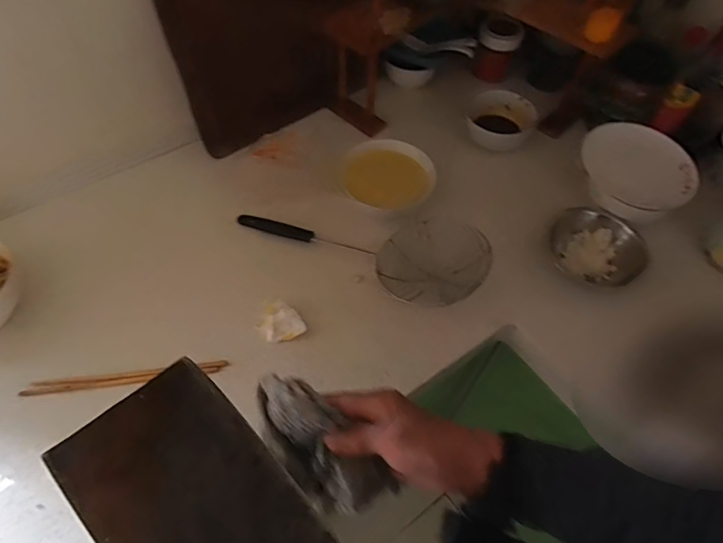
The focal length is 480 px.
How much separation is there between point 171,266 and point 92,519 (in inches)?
19.01

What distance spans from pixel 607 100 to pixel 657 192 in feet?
0.691

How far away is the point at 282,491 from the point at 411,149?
22.94 inches

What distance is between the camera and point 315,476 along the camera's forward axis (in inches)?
16.13

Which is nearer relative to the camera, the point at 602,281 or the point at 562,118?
the point at 602,281

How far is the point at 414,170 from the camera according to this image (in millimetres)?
758

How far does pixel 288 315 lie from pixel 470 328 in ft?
0.829

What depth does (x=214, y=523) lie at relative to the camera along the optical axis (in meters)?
0.311

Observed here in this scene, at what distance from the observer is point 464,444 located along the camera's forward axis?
392 millimetres

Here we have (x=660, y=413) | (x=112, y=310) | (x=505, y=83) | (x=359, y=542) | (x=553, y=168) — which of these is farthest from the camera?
(x=359, y=542)

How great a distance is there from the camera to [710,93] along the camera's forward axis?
2.386 ft

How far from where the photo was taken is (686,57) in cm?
72.4

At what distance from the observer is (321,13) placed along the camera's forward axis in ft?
2.388

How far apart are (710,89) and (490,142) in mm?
326

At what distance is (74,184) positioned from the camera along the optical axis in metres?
0.812

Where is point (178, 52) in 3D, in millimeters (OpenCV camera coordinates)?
(-260, -311, 680)

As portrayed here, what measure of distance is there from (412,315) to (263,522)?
37.3 cm

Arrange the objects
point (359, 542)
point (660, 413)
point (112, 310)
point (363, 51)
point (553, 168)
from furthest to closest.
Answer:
1. point (359, 542)
2. point (553, 168)
3. point (363, 51)
4. point (112, 310)
5. point (660, 413)

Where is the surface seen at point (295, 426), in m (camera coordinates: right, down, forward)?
(-0.055, 0.128, 0.397)

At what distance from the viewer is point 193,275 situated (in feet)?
2.336

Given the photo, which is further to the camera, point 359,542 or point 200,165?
point 359,542

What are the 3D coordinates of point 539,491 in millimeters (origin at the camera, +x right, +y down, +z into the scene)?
(145, 179, 388)

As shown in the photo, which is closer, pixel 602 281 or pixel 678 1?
pixel 602 281
